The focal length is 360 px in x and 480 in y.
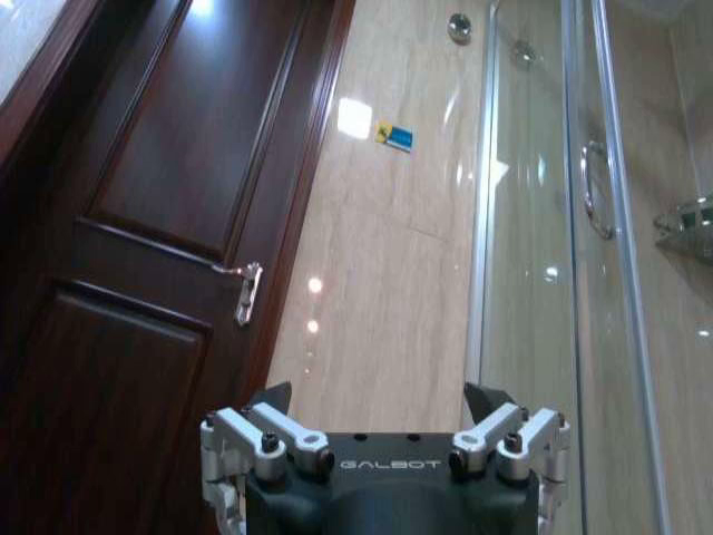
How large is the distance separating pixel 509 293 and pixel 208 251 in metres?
0.888

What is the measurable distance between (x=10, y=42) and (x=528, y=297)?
1598 mm

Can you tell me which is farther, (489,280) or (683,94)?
(683,94)

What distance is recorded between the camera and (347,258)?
1.015 meters

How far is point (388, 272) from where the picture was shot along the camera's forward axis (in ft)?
3.353

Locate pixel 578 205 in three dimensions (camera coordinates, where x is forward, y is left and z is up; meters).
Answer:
(0.690, -0.418, 0.097)

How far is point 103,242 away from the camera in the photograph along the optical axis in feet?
3.330

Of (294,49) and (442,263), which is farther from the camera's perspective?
(294,49)

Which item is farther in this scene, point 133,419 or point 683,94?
point 683,94

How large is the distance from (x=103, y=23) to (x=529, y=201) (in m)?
1.430

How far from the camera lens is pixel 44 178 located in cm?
102.6

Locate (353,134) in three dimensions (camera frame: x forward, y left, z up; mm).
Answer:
(1159, 22, 334)

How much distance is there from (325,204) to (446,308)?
1.351ft

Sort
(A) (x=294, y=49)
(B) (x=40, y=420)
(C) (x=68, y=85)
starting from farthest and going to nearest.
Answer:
(A) (x=294, y=49), (C) (x=68, y=85), (B) (x=40, y=420)

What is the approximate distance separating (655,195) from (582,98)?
0.820 m

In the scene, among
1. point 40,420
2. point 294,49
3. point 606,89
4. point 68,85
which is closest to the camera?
point 606,89

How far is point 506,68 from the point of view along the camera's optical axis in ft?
4.309

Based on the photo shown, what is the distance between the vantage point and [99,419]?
884mm

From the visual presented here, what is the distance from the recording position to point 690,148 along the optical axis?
141.9cm

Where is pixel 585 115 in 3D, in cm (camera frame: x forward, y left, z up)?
(74.3, -46.5, 24.5)

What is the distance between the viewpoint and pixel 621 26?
160.0 cm

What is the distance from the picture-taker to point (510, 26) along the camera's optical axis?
4.579 feet

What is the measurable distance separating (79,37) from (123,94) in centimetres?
14.9
